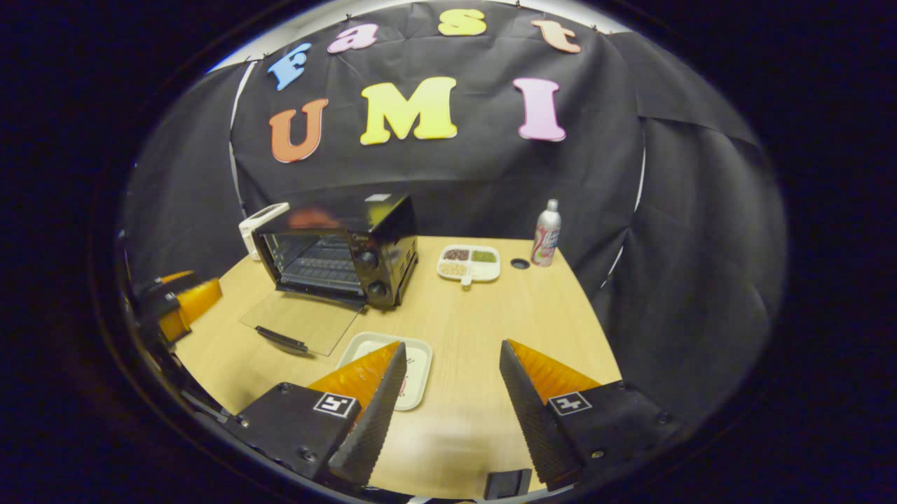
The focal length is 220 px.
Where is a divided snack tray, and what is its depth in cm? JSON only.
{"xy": [468, 263], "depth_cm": 57.2}
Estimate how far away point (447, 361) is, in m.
0.326
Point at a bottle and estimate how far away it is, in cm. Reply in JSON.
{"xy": [549, 219], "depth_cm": 50.0}
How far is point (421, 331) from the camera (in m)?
0.390
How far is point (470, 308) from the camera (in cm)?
44.1
